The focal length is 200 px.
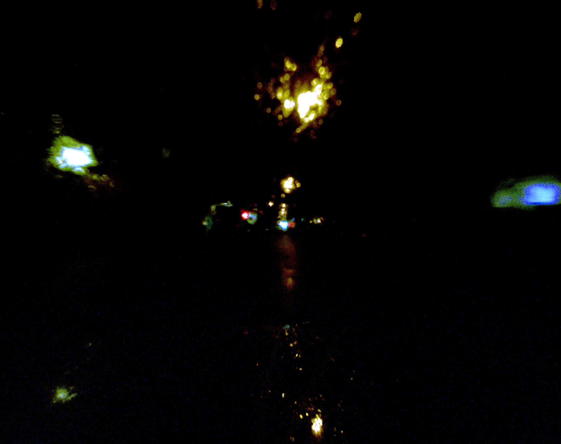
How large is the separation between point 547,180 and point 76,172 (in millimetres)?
36535

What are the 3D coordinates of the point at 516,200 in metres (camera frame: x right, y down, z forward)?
(9.87, -1.00, 8.29)

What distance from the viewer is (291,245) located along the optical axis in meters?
13.7

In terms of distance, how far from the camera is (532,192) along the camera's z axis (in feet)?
25.5

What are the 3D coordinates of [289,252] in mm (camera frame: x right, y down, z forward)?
(400, 1530, 10666)

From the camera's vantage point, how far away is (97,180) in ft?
57.6

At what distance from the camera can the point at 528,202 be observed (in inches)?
310

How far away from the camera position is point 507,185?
8.24m

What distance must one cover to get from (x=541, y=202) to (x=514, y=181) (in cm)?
118

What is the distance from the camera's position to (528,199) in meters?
7.90

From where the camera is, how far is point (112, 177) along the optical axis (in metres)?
17.5

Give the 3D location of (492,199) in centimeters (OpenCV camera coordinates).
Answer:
(905, -104, 846)

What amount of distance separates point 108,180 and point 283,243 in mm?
16648

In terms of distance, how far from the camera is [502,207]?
27.6ft

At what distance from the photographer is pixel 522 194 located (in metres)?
8.06
